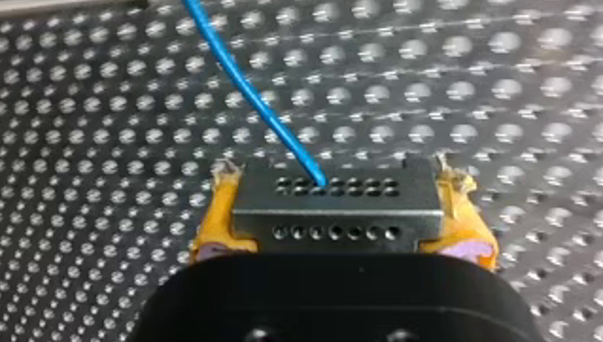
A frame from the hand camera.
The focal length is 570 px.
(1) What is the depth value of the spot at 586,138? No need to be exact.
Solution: 24 cm
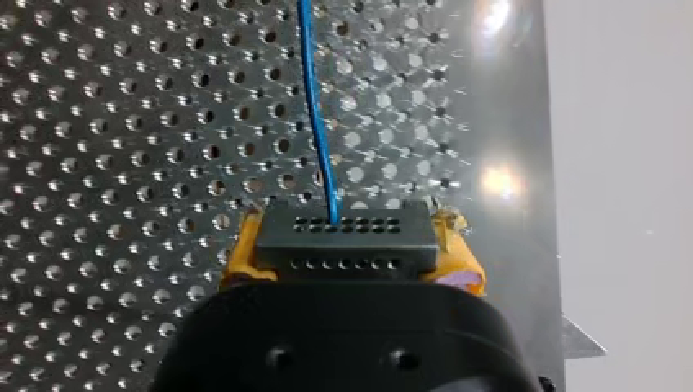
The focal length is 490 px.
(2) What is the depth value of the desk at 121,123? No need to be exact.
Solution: 28 cm
